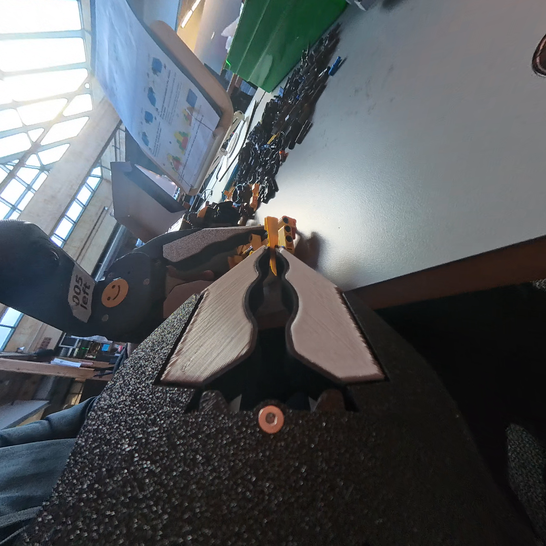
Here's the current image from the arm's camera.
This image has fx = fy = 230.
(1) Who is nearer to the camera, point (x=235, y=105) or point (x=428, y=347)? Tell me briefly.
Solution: Depth-wise, of point (x=235, y=105) and point (x=428, y=347), the nearer is point (x=428, y=347).
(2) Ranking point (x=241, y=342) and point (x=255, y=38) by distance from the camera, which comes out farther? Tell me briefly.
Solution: Of point (x=241, y=342) and point (x=255, y=38), the one with the larger depth is point (x=255, y=38).
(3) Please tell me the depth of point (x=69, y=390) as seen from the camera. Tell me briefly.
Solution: Along the camera's viewing axis, point (x=69, y=390) is 492.6 centimeters out.
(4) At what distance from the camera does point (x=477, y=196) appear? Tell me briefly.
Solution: The estimated depth of point (x=477, y=196) from the camera is 8.4 centimeters.
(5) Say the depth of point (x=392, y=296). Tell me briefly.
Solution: In this image, the depth of point (x=392, y=296) is roughly 11.0 centimeters.
